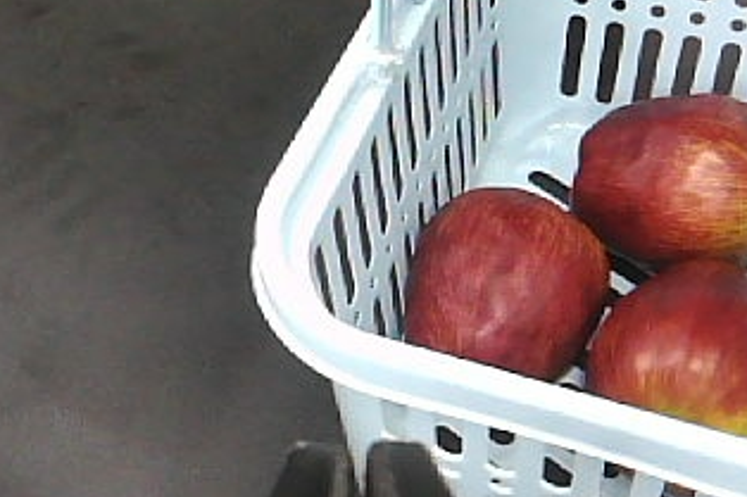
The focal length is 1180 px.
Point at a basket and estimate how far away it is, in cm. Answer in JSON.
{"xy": [522, 17], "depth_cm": 49.0}
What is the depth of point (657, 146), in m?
0.430
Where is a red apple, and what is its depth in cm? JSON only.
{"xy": [510, 274], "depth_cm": 39.6}
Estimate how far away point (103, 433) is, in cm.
45.1
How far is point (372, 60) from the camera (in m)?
0.368
